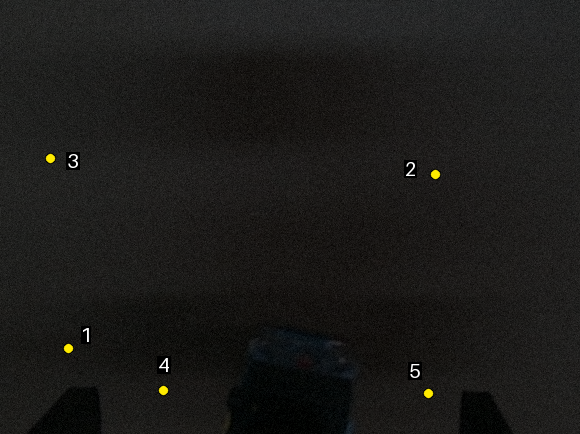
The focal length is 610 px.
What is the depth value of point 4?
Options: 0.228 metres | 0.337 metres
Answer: 0.228 metres
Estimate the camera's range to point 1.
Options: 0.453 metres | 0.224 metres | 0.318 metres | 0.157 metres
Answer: 0.224 metres
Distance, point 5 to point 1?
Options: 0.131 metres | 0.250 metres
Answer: 0.131 metres
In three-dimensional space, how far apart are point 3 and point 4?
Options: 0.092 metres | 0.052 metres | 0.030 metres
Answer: 0.092 metres
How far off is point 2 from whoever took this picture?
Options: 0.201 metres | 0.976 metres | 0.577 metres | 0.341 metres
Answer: 0.201 metres
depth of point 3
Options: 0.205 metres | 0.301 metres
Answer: 0.205 metres
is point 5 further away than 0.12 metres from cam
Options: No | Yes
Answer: Yes
